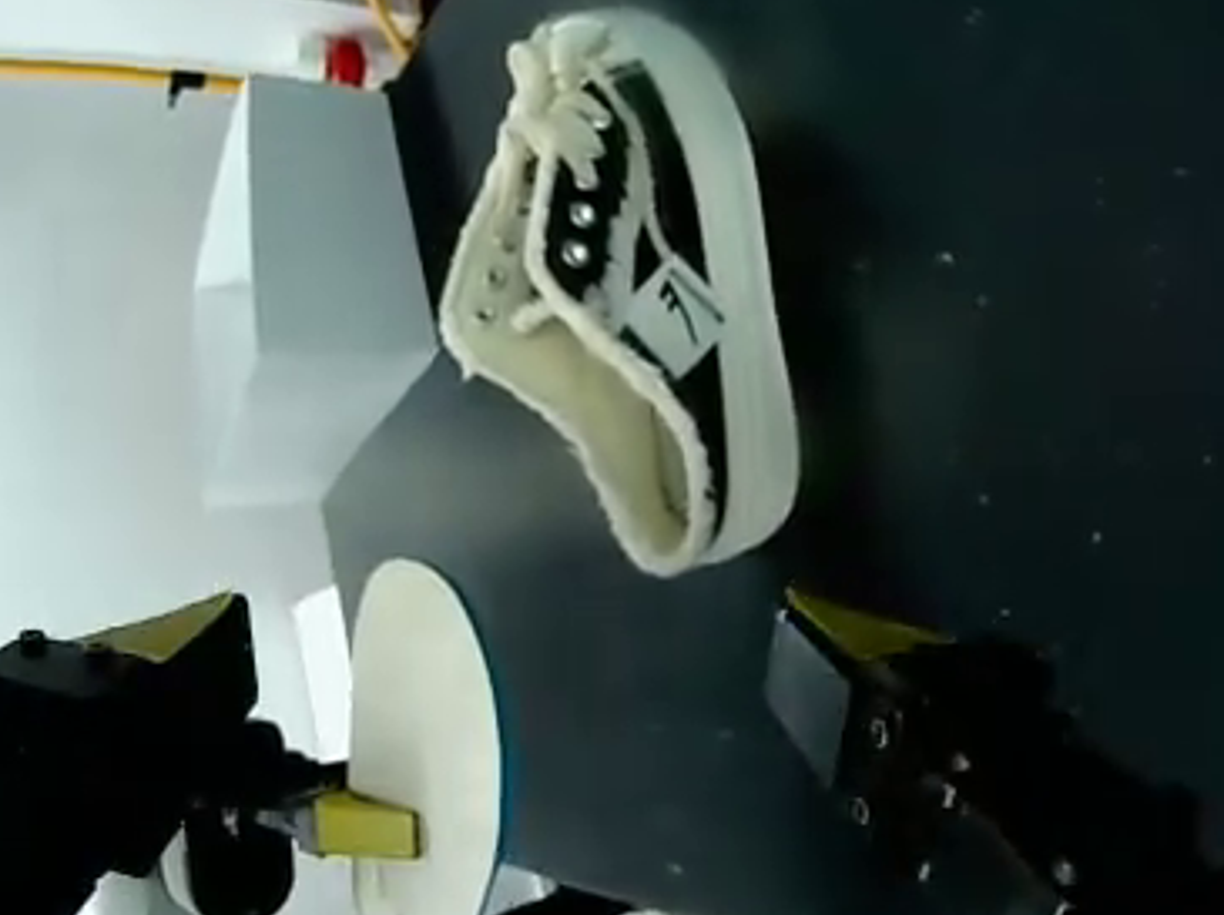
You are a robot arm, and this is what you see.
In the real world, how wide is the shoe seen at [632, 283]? Probably around 13.8 cm.
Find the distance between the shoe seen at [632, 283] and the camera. About 25.3 cm from the camera.
